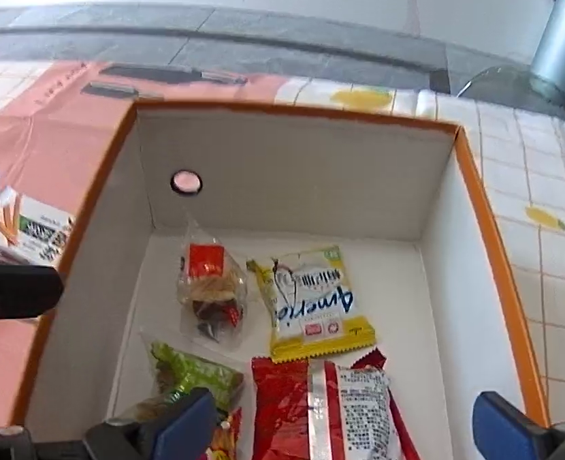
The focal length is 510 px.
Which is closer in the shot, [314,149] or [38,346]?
[38,346]

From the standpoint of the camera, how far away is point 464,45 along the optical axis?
1.558 meters

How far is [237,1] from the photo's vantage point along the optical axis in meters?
1.618

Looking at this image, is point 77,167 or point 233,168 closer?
point 233,168

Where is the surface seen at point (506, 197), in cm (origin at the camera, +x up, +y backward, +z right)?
(3.2, -43.7, 20.3)

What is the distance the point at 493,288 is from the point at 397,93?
1.155ft

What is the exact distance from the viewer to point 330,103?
1.690 ft

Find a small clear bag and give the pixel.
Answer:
(210, 295)

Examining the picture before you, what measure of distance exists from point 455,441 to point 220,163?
23.1 cm

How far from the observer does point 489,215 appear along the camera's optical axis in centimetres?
25.9

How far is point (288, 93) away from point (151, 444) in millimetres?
471

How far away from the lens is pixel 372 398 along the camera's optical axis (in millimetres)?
249

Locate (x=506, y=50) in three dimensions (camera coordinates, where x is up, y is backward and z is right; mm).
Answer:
(621, -1528, 732)

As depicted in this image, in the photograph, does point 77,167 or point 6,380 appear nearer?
point 6,380

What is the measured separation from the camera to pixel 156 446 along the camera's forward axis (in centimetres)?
9.1

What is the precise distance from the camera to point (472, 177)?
28.3 centimetres

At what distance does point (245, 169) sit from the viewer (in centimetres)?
34.2

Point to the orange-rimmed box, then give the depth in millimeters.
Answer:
[496, 240], 245 millimeters

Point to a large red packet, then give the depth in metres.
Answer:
[333, 432], 0.230 metres

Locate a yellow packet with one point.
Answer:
(315, 306)

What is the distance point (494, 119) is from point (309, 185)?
0.973 ft
